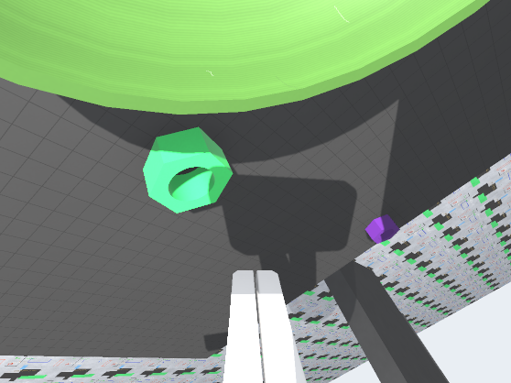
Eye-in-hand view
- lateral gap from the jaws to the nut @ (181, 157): 22 mm left
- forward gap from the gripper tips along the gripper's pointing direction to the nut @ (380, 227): 85 mm
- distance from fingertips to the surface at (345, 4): 72 mm
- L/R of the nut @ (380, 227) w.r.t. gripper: right
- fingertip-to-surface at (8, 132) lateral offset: 70 mm left
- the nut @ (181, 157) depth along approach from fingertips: 30 mm
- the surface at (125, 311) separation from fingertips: 125 mm
